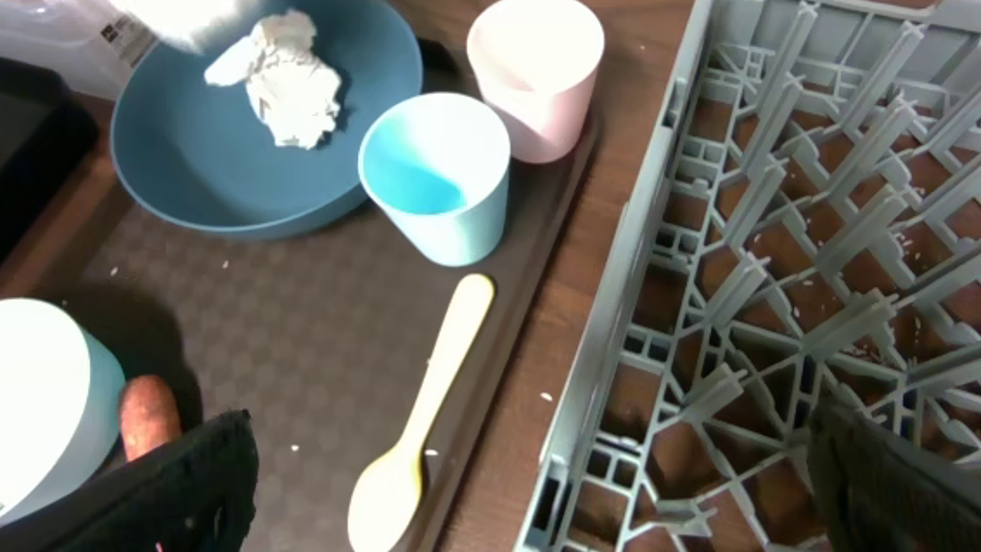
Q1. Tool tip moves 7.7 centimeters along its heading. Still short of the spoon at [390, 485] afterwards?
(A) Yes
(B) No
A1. (A)

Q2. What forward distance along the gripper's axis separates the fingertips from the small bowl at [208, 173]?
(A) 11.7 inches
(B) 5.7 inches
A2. (A)

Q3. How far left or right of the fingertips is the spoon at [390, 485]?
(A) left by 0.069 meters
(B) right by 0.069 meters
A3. (A)

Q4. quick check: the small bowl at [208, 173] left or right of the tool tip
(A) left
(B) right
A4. (A)

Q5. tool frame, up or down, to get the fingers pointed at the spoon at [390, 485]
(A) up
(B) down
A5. (B)

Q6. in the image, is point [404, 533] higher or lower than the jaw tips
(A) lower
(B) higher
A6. (A)

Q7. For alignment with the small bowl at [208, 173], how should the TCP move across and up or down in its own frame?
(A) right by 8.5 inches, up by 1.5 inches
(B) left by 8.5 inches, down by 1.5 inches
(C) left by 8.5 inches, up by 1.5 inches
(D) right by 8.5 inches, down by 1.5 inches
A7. (B)

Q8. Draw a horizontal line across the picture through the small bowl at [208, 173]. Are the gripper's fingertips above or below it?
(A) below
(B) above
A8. (A)

